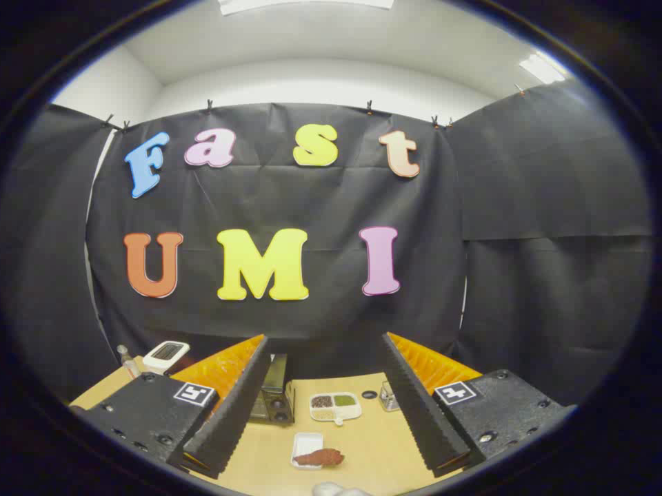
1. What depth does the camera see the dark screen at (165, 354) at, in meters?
0.514 m
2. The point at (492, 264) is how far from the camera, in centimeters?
73.4 cm
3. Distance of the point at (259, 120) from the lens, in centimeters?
81.1 cm
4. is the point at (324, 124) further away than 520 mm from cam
Yep
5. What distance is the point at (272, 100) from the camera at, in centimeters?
82.5 cm
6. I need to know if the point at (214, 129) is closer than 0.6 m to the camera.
Nope
